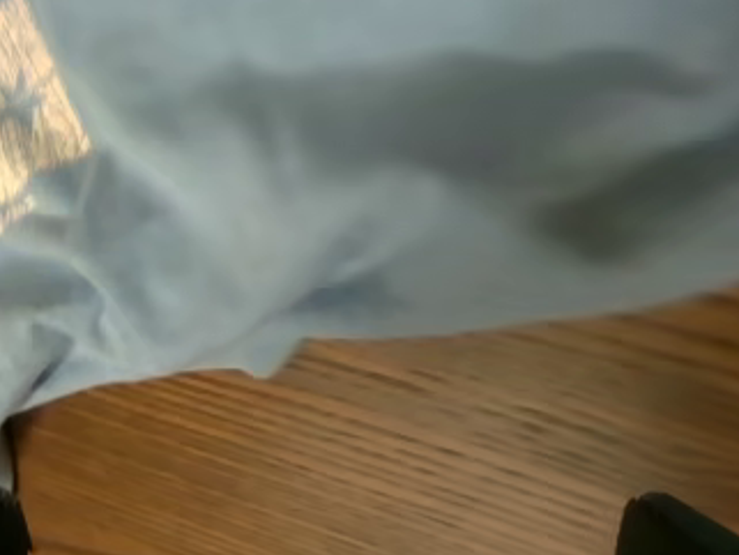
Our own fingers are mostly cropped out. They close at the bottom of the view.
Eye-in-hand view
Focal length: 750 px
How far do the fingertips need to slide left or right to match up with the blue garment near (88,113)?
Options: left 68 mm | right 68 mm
left 68 mm

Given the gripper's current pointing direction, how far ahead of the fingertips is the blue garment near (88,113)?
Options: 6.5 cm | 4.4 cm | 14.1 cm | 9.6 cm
14.1 cm

